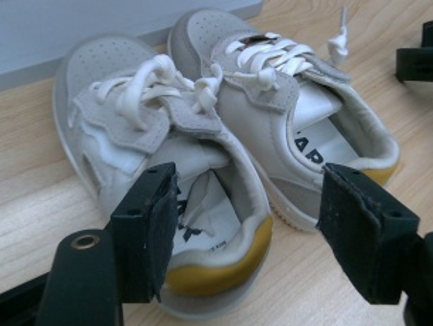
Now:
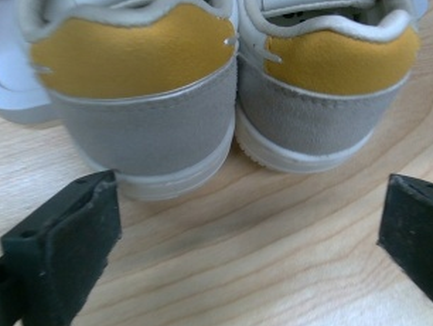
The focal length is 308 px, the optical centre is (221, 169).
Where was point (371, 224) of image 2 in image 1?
hidden
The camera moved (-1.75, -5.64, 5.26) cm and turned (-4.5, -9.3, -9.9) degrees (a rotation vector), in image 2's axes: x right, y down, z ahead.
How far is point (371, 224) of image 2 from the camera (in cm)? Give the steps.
Same point in image 1: hidden, so can't triangulate
Estimated depth ≈ 14.2 cm
